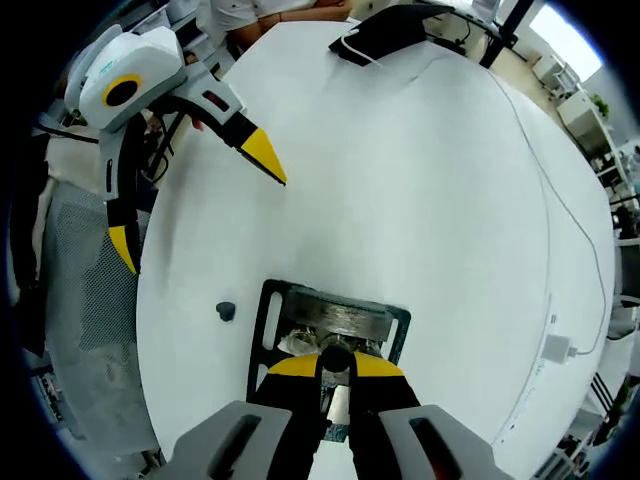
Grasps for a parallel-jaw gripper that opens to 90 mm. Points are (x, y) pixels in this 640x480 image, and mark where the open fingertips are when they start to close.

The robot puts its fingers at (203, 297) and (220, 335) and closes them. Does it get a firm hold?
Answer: No

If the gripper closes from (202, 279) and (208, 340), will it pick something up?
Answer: No

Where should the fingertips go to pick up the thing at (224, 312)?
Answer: [[220, 291], [235, 330]]

